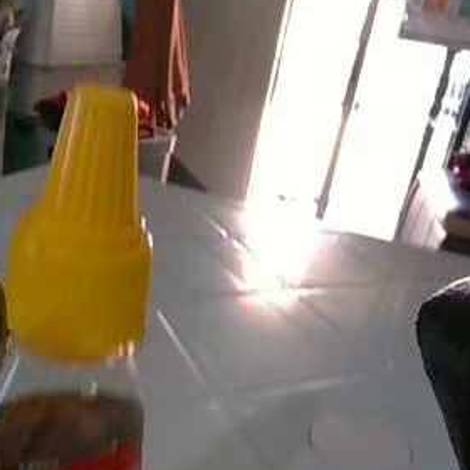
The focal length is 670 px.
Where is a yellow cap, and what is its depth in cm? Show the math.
Pixel: (79, 242)
Edges: (70, 359), (95, 85)
Size in pixels = sqrt((95 - 70)^2 + (359 - 85)^2) = 275 px
True size: about 5.7 cm
Distance from the camera = focal length * true size / size in pixels = 670 * 5.7 / 275 = 13.9 cm
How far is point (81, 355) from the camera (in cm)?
14.4
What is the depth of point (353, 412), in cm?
34.8
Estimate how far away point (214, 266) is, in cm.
51.6
